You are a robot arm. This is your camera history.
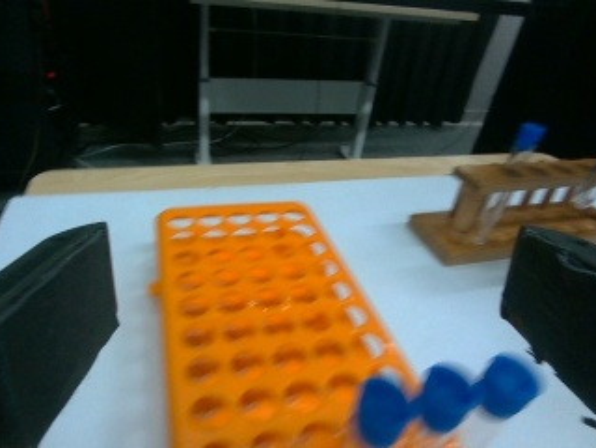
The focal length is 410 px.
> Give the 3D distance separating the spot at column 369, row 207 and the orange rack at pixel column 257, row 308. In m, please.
0.248
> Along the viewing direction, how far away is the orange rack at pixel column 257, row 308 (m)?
0.237
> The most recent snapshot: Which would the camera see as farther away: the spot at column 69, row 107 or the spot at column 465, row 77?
spot at column 465, row 77
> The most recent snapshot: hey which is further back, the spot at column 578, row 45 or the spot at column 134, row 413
spot at column 578, row 45
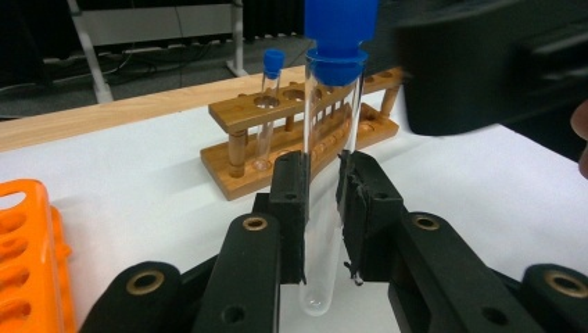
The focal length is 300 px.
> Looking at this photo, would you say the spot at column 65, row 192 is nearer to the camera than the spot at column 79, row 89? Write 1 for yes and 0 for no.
1
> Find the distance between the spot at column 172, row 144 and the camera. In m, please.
0.336
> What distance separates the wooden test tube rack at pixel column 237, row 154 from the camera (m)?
0.271
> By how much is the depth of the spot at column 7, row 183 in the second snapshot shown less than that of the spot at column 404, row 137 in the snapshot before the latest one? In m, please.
2.271
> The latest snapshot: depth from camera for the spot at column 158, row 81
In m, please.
1.707
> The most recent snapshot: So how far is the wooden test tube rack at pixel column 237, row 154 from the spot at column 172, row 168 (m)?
0.083
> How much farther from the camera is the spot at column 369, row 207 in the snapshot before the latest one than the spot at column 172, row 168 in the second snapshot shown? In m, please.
0.147
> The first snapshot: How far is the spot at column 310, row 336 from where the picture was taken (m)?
0.225
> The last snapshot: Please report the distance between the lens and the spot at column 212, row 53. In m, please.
2.062
